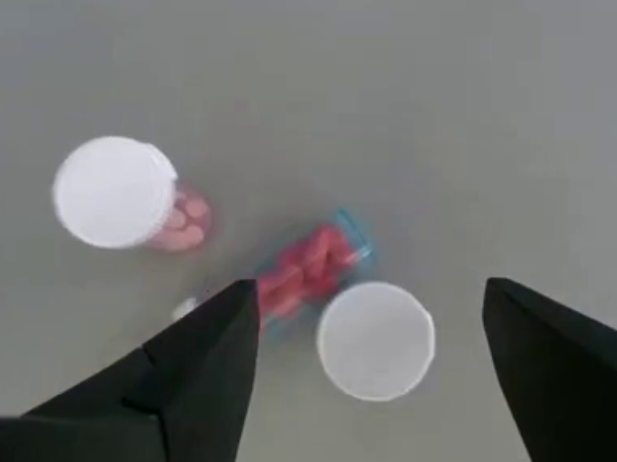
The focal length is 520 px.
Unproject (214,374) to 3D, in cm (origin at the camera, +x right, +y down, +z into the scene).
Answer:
(-1.4, 2.1, 7.8)

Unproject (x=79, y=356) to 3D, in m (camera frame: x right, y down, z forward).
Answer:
(-0.075, 0.042, 0.177)

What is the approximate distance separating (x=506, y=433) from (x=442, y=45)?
0.135 metres

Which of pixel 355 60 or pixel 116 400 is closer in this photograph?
pixel 116 400

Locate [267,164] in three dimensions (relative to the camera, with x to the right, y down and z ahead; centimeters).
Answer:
(-1.4, -2.3, 18.2)

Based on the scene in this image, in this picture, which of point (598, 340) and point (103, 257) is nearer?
point (598, 340)

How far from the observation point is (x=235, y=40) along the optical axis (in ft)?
0.615

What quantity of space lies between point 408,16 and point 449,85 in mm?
30

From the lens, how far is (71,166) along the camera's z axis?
12.1 centimetres

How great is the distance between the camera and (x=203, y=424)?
7.4 centimetres

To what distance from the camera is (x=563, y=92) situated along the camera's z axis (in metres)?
0.180

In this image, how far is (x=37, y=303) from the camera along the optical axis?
0.180 meters

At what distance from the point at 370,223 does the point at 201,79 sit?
0.258 feet

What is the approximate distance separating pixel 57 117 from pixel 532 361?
17.3 centimetres

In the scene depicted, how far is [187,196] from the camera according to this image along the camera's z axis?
0.177 m

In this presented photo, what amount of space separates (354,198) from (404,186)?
1.8 cm

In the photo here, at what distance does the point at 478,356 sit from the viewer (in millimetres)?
171

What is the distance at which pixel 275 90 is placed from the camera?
18.5 cm

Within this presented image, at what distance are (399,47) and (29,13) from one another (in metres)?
0.135

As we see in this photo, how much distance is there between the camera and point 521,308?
0.288 feet
